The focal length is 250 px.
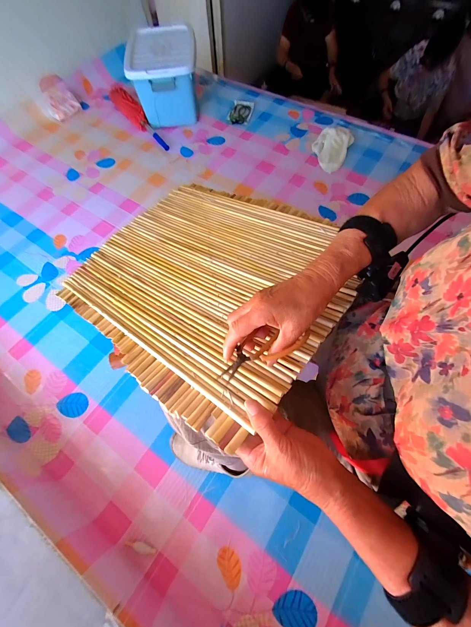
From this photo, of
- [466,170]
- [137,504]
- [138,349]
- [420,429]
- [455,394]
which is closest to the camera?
[455,394]

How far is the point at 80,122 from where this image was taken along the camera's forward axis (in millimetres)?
1200

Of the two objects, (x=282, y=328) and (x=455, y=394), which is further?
(x=282, y=328)

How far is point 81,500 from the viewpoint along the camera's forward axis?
61.2 centimetres

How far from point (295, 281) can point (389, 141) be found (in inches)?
44.77

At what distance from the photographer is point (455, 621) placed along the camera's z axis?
0.619 ft

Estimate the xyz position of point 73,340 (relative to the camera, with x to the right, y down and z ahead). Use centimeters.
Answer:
(-50.0, 8.4, 77.8)

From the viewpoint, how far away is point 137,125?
1.157 meters

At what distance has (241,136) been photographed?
1.102 meters

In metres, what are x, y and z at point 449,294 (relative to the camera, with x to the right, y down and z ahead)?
(0.178, -0.016, 0.209)

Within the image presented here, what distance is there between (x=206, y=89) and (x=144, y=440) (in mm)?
1524

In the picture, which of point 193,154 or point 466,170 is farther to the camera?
point 193,154

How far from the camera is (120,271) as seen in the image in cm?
48.8

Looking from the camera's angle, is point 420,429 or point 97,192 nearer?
point 420,429

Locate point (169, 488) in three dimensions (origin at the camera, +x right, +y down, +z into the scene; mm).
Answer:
(-166, 442, 637)

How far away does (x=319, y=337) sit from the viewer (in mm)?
320

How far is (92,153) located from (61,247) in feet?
1.735

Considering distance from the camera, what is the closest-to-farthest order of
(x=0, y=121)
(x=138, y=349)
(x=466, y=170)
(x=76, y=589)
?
(x=466, y=170)
(x=138, y=349)
(x=76, y=589)
(x=0, y=121)

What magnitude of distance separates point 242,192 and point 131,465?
104.7 centimetres

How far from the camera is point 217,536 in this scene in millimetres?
594

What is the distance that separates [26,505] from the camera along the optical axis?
1.640ft

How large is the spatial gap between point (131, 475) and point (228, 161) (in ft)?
3.935

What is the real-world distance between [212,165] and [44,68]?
117.6 centimetres
